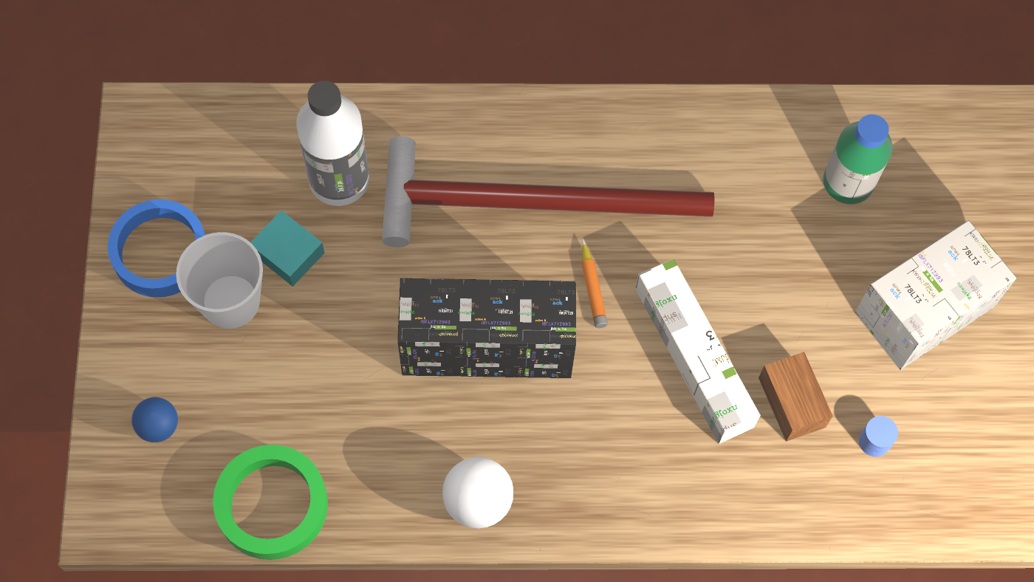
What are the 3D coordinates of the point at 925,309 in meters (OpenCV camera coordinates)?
(0.383, 0.018, 1.606)

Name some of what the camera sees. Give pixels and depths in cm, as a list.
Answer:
- ball (478, 493): 154.6 cm
- cup (221, 278): 168.3 cm

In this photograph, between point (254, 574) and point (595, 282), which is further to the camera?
point (254, 574)

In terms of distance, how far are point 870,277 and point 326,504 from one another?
581 mm

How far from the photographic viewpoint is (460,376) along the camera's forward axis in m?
1.65

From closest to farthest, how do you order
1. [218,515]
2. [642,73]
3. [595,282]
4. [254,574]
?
[218,515], [595,282], [254,574], [642,73]

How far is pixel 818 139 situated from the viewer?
69.15 inches

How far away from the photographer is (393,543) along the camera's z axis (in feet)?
5.23

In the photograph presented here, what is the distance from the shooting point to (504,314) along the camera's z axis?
1.58 meters

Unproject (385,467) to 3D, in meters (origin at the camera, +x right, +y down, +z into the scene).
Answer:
(-0.124, 0.168, 1.620)

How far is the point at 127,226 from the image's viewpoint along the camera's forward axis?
66.46 inches

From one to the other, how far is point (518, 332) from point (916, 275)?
0.38m

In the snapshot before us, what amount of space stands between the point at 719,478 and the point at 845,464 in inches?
4.78

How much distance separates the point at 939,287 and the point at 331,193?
594 mm

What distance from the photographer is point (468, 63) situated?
2485 millimetres

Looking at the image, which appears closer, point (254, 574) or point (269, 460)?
point (269, 460)

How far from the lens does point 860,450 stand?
1635 millimetres

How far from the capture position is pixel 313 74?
8.116 feet
